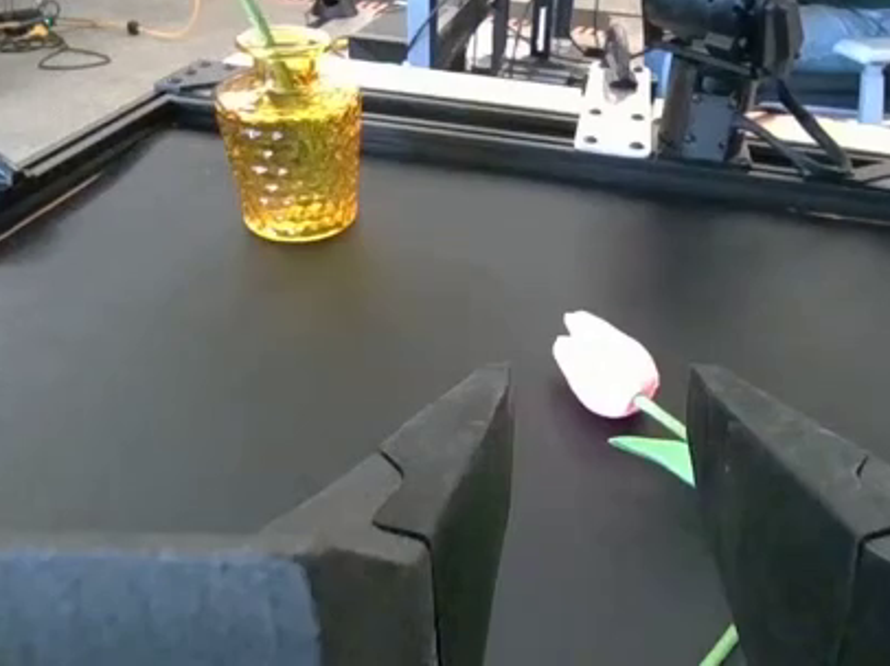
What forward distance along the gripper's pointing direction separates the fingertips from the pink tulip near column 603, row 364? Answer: ~156 mm
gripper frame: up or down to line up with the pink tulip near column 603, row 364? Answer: down
